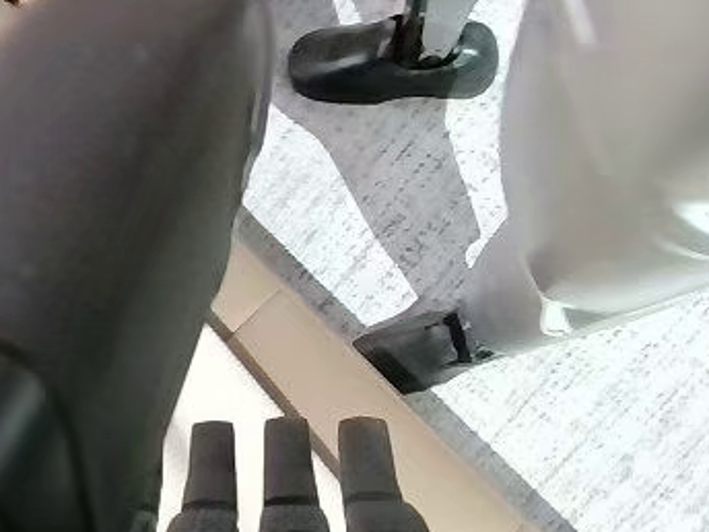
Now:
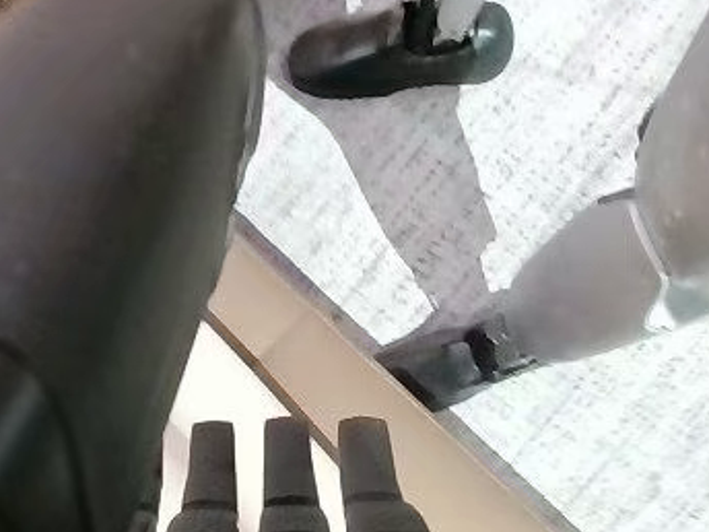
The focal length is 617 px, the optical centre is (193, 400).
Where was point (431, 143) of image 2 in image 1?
[421, 137]
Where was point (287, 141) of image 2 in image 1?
[285, 135]
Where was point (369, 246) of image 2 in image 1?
[360, 235]
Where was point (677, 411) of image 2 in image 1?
[650, 395]
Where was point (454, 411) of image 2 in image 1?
[435, 392]
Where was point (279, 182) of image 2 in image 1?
[277, 174]
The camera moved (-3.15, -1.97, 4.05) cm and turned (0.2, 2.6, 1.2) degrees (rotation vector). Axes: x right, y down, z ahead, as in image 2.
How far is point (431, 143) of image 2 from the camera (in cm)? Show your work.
Match in image 1: (421, 137)
Lens distortion: small
Without the rotation = (421, 137) rotated by (-0.2, -2.6, -1.2) degrees = (384, 139)
Disparity in x = 384 − 431 = -47 px
Pixels from centre = 384 − 193 = 191 px
Depth = (focal length × move right − pixels from centre × move ahead) / disparity = (617 × (-3.15) − 191 × 4.05) / (-47) = (-1943.55 − 773.55) / (-47) = -2717.1 / (-47) = 57.8 cm
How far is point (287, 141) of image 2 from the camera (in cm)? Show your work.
Match in image 1: (285, 135)
Lens distortion: small
Without the rotation = (285, 135) rotated by (-0.2, -2.6, -1.2) degrees = (251, 137)
Disparity in x = 251 − 287 = -36 px
Pixels from centre = 251 − 193 = 58 px
Depth = (focal length × move right − pixels from centre × move ahead) / disparity = (617 × (-3.15) − 58 × 4.05) / (-36) = (-1943.55 − 234.9) / (-36) = -2178.45 / (-36) = 60.5 cm
